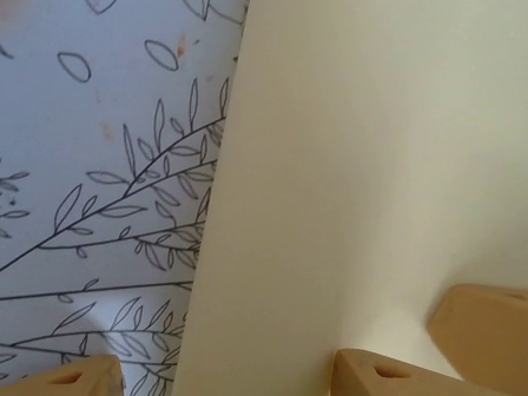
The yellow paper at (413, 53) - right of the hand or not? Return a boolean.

True

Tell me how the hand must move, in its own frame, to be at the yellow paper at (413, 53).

Right by 3.9 cm, then up by 5.8 cm, then forward by 3.1 cm

